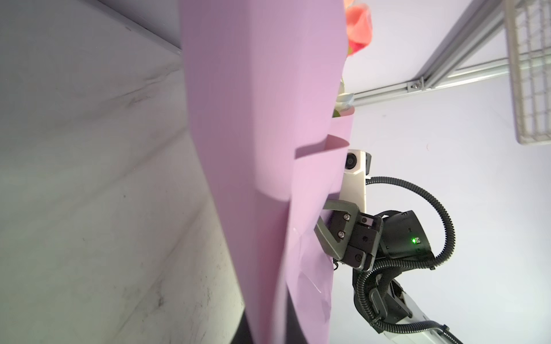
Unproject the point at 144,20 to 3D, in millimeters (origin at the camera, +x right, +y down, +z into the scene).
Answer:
(-132, -147, 204)

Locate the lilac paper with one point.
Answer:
(253, 149)

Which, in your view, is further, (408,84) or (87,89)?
(408,84)

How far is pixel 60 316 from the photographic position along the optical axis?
13.3 cm

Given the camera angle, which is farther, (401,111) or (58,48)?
(401,111)

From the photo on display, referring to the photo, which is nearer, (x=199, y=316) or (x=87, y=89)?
(x=87, y=89)

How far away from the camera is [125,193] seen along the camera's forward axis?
17.8 centimetres

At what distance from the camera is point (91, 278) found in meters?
0.150

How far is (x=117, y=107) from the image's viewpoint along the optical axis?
17.7 centimetres

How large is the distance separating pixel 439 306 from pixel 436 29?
2.229ft

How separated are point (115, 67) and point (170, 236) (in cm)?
16.5

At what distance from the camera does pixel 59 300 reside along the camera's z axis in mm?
134

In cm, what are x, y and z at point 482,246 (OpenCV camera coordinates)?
(56.9, 19.4, 52.2)

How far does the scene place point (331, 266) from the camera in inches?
9.09

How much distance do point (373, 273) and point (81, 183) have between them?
14.05 inches

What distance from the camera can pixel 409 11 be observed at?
26.8 cm

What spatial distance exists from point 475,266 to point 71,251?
2.719 ft

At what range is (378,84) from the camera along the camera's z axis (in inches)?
21.00
